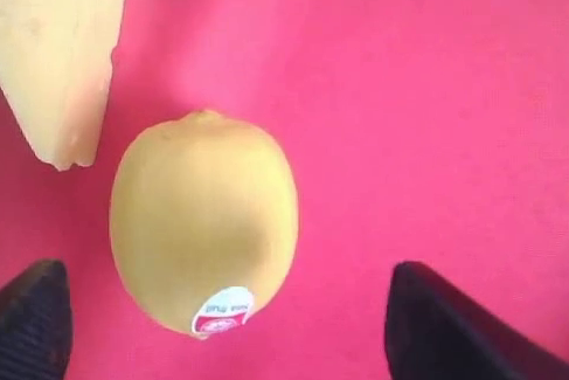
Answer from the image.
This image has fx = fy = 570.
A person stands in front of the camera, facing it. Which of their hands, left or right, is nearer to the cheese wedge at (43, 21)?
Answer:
right
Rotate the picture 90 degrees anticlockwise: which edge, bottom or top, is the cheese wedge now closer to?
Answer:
bottom
